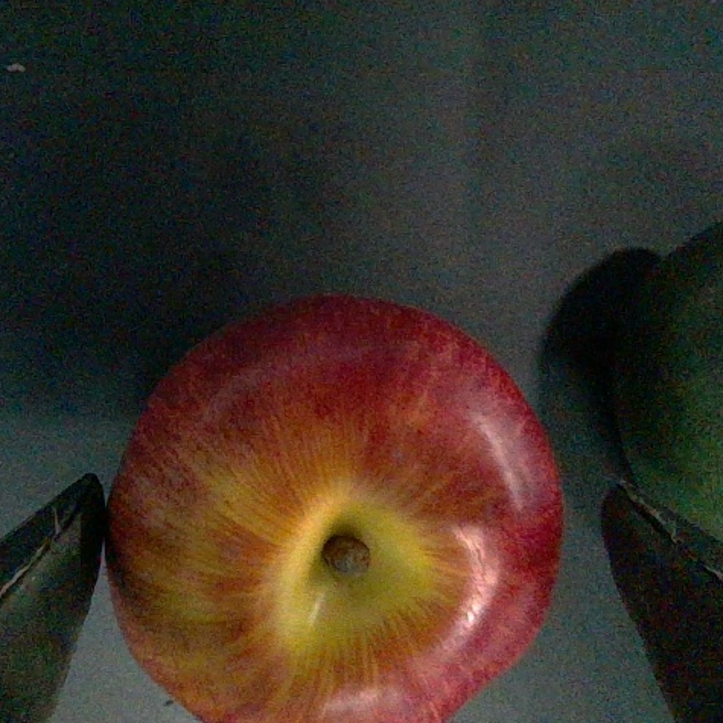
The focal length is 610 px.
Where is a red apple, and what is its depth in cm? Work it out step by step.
Pixel: (334, 512)
Edges: (110, 509), (560, 509)
Span in the image = 560 - 110 = 450 px
Real span: about 6.9 cm
Distance = focal length * real span / span in the image = 610 * 6.9 / 450 = 9.4 cm
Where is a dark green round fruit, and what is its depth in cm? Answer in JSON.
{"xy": [707, 375], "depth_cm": 12.2}
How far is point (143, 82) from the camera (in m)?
0.15
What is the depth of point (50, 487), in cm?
14.5
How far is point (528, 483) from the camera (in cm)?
9.1
